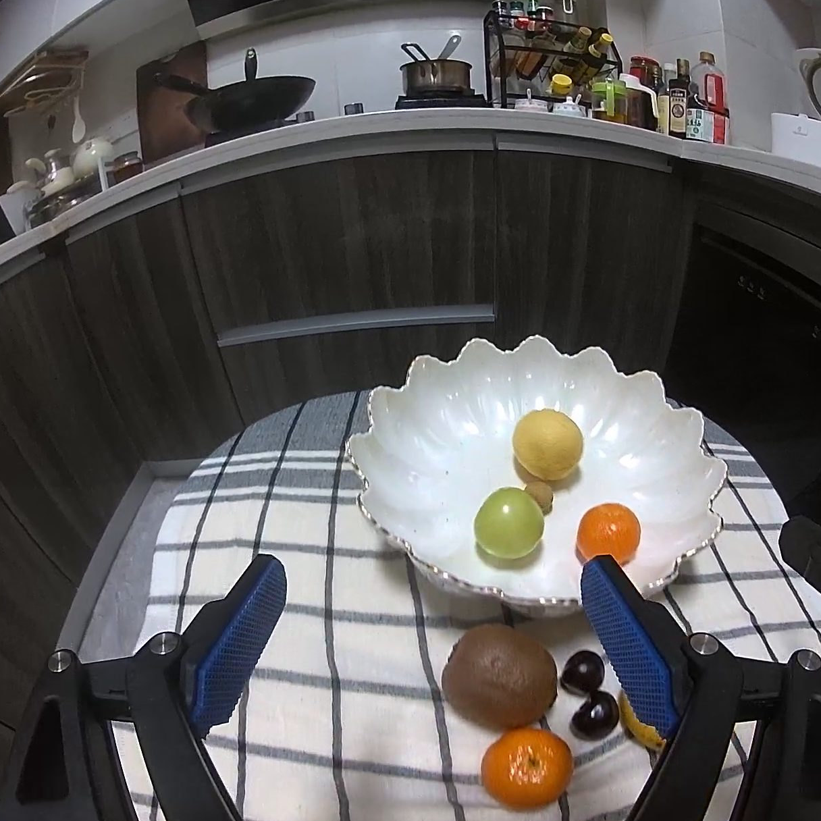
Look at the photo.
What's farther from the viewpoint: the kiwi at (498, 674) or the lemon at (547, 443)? Comparing the kiwi at (498, 674) with the lemon at (547, 443), the object at greater depth is the lemon.
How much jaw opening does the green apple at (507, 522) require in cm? The green apple at (507, 522) is roughly 4.7 cm across.
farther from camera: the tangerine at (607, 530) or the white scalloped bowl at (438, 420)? Between the white scalloped bowl at (438, 420) and the tangerine at (607, 530), the one that lies farther from the camera is the white scalloped bowl.
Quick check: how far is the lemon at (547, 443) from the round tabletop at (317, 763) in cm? The direct distance between the lemon at (547, 443) and the round tabletop at (317, 763) works out to 27.1 cm.
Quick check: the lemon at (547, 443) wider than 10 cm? No
